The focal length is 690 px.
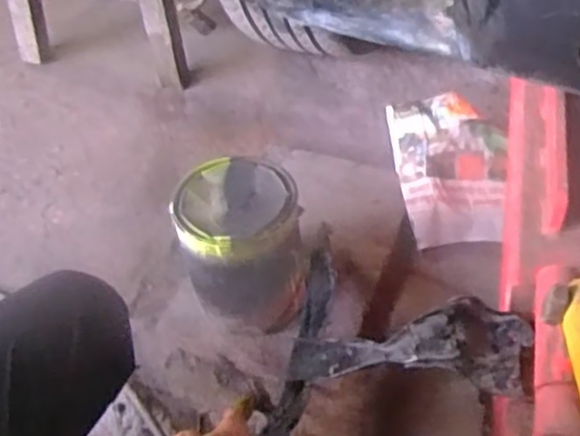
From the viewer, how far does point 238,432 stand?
610 millimetres

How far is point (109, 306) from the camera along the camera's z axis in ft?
2.452

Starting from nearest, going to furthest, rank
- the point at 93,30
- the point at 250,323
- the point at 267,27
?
the point at 250,323
the point at 267,27
the point at 93,30

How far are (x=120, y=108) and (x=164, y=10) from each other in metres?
0.214

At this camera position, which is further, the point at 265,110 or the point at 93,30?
the point at 93,30

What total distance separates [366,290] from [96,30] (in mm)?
922

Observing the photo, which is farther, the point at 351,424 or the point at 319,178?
the point at 319,178

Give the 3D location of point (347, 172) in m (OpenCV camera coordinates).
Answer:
(0.099, -0.079, 1.191)

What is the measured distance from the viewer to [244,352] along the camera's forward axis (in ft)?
3.150

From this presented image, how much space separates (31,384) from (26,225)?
56.2 cm

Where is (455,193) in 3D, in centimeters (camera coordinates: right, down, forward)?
(26.1, -3.9, 109.0)

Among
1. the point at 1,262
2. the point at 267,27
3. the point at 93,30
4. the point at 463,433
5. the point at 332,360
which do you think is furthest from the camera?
the point at 93,30

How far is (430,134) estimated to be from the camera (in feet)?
3.707

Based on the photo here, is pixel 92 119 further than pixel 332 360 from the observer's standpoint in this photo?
Yes

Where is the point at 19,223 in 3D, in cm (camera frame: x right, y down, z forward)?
(-46.5, 1.0, 118.7)

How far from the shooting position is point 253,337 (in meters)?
0.973

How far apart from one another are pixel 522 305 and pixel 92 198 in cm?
77.3

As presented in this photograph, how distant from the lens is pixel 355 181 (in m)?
1.168

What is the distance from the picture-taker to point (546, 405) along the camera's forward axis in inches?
25.33

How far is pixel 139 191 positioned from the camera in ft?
4.041

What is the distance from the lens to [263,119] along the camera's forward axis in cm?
133.0

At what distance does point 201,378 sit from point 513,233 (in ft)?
1.536

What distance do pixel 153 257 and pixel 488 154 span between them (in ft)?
1.864
